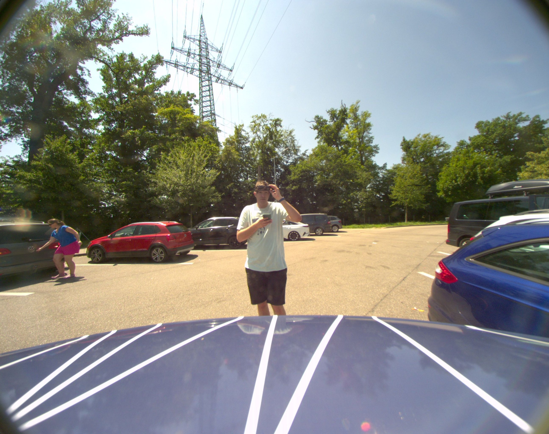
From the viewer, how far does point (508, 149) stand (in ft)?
147

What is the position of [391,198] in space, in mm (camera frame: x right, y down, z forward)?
(20121, -3668, 33559)

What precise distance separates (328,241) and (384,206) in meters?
28.9

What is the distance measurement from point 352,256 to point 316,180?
20.6m

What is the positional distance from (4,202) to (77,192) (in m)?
9.62

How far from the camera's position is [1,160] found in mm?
17592

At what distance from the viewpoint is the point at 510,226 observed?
3.39m

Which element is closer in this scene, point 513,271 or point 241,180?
point 513,271

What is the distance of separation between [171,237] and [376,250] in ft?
28.1

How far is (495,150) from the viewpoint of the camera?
5285 cm

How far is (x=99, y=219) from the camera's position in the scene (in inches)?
764

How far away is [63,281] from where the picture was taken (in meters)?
5.38

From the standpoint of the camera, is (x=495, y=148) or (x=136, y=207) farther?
(x=495, y=148)

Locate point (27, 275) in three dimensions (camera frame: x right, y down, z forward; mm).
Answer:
(-6470, 1472, 5034)

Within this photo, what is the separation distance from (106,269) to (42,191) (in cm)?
944

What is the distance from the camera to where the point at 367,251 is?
8587mm

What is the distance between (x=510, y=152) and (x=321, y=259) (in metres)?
68.2

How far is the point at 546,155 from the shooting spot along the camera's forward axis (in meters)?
13.6

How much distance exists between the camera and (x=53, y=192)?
11347 mm

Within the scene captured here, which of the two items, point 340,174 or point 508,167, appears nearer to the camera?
point 340,174

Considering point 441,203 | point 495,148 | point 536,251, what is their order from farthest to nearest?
point 495,148, point 441,203, point 536,251

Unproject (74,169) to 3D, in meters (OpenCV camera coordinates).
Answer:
(-12.86, -3.17, 12.33)

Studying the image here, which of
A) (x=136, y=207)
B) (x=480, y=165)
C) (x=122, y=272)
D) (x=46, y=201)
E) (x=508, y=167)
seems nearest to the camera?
(x=122, y=272)
